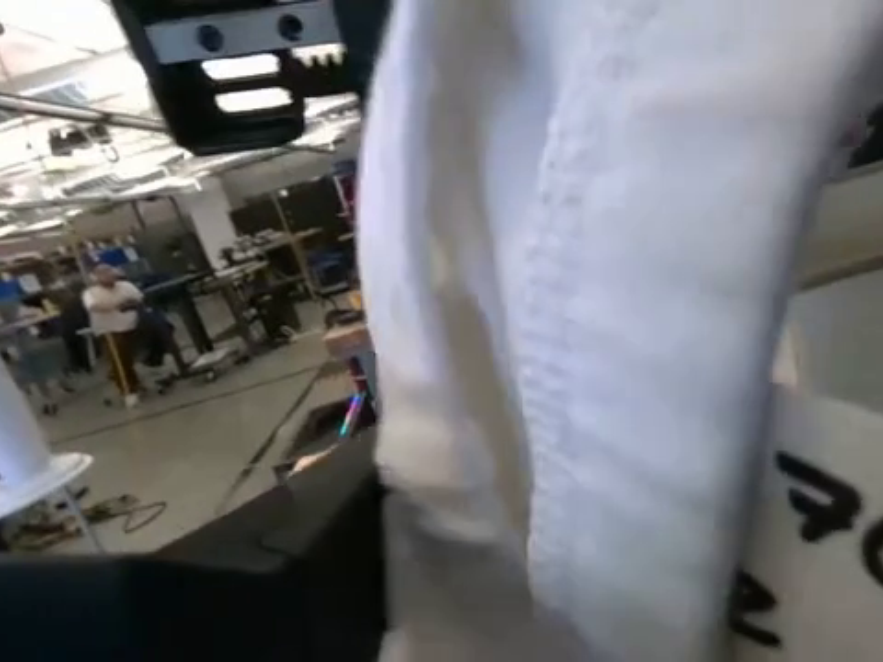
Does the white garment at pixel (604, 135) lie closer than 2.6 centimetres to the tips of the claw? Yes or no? No
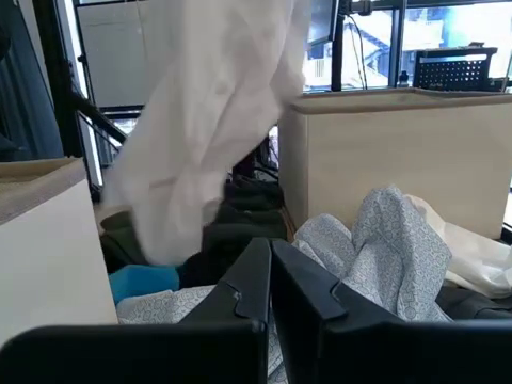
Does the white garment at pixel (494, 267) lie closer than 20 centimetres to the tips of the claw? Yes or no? No
